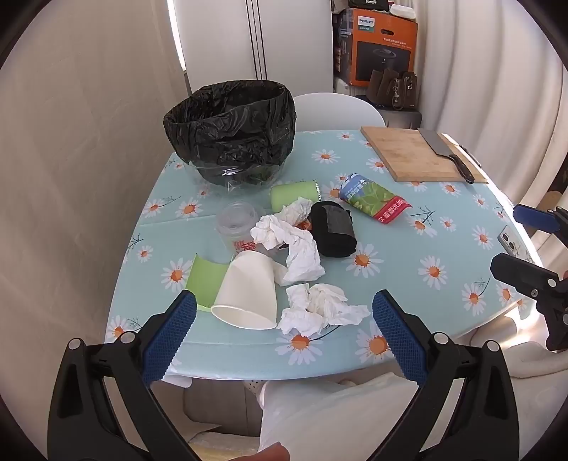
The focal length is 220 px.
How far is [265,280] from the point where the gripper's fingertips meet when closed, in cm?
15.0

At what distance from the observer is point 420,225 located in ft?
1.173

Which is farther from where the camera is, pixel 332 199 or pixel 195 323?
pixel 332 199

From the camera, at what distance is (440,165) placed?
0.448 m

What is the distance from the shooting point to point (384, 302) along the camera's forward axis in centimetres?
9.7

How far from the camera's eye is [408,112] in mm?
964

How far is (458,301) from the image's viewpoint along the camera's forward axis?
25.6 cm

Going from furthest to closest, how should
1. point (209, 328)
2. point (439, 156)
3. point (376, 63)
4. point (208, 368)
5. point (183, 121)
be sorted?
point (376, 63) > point (439, 156) > point (183, 121) > point (209, 328) > point (208, 368)

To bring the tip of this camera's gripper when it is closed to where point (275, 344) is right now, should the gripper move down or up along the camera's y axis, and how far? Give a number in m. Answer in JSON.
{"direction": "down", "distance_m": 0.114}

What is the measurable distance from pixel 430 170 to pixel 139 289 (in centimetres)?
67.8

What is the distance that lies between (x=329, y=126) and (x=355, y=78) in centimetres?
70.8

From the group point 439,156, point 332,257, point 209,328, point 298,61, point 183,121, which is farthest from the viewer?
point 298,61

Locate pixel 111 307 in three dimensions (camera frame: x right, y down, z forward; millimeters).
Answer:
(-320, 143, 294)

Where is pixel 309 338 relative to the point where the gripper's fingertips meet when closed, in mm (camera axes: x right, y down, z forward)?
(34, 106, 130)

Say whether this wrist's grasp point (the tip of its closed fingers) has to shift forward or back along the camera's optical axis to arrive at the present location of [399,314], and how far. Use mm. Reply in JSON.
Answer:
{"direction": "back", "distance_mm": 47}

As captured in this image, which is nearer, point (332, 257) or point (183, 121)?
point (332, 257)

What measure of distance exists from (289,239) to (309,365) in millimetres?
169

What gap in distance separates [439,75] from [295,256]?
1274mm

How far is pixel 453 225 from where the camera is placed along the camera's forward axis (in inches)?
13.76

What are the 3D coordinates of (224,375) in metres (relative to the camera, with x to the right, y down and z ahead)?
(-0.078, 0.190, 0.234)

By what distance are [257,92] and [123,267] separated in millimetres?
479

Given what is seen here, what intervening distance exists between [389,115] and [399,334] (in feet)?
4.092

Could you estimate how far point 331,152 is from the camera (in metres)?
0.518

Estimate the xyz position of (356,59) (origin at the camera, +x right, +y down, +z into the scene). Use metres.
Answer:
(0.417, -0.981, 0.917)

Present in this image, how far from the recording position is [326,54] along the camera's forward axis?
3.557 feet

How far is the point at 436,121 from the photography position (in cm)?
89.7

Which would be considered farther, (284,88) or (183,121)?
(183,121)
